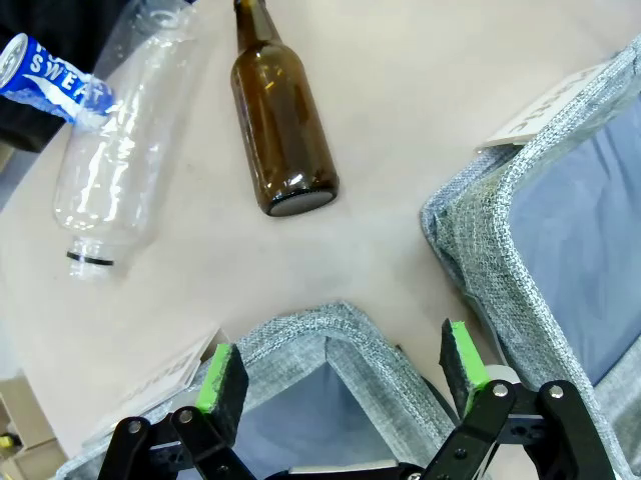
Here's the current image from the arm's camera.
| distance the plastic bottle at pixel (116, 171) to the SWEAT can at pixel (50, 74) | 12.5 cm |
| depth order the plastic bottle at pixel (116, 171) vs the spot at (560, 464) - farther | The plastic bottle at pixel (116, 171) |
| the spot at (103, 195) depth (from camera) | 22.2 cm |
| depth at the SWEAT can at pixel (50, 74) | 22.2 cm |
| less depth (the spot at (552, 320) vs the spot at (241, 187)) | The spot at (552, 320) |
